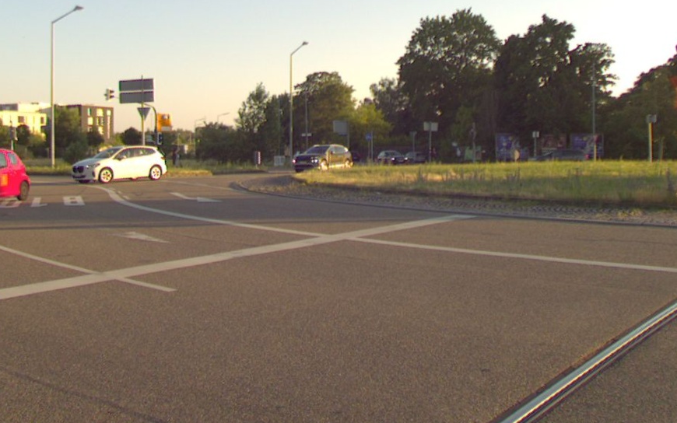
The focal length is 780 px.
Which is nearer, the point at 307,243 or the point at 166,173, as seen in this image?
the point at 307,243

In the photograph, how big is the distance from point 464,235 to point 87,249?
528cm

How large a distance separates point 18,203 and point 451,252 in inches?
576

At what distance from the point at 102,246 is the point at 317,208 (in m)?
6.65

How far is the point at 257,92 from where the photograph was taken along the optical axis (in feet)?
237

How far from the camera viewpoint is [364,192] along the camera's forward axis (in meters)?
20.8

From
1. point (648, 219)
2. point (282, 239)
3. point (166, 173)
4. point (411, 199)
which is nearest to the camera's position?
point (282, 239)

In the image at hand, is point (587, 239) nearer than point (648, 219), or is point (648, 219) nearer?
point (587, 239)

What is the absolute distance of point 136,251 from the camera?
33.2 feet

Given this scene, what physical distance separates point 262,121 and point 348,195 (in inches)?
2147

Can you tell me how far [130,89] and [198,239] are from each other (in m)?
29.5

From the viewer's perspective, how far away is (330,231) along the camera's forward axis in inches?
476

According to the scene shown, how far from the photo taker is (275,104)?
72.9 meters

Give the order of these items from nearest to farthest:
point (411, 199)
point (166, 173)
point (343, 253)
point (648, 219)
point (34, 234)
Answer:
1. point (343, 253)
2. point (34, 234)
3. point (648, 219)
4. point (411, 199)
5. point (166, 173)

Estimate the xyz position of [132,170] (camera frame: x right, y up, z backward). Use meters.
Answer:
(-9.03, 1.72, -33.39)

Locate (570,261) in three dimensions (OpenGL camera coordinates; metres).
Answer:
(2.52, -0.52, -8.82)

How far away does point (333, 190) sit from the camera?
868 inches

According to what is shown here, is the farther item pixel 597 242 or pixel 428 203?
pixel 428 203

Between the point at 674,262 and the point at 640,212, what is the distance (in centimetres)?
545

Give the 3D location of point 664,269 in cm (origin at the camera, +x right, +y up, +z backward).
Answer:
(335, -56, -839)

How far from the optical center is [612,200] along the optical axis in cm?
1541

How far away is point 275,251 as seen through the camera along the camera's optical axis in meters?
9.93

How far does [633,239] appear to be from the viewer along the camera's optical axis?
34.9ft
